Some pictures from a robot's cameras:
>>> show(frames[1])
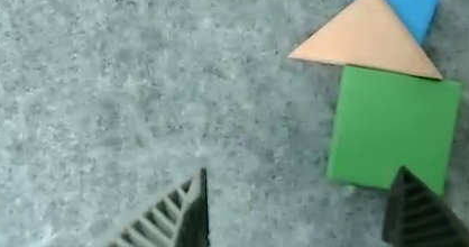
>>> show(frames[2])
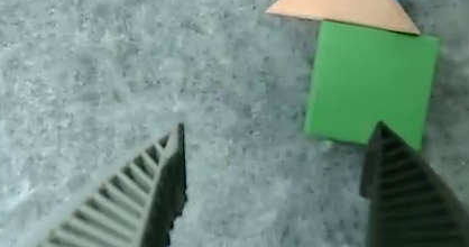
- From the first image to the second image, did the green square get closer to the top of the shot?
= yes
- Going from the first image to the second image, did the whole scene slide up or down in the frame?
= up
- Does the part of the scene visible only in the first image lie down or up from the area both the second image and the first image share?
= up
